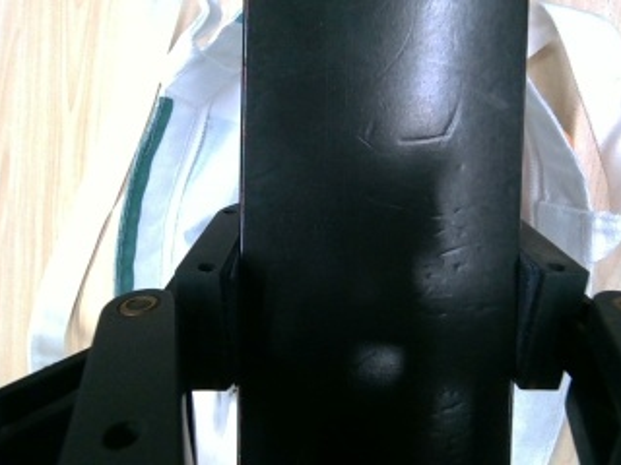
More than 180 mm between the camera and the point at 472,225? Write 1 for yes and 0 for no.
0
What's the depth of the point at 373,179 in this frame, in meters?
Roughly 0.081 m
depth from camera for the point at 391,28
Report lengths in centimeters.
Roughly 8.0 cm
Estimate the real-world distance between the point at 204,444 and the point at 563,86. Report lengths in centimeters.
Roughly 28.1 cm
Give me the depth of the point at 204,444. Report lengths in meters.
Roughly 0.240 m
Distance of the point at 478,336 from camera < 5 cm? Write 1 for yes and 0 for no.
0
